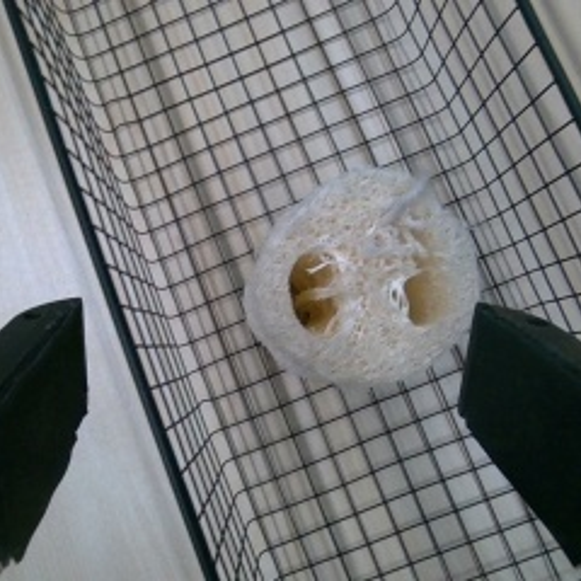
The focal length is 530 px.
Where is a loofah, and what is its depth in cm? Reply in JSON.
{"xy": [364, 291], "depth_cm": 14.8}
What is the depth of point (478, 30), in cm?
23.1
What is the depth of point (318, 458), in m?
0.221
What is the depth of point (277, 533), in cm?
22.1
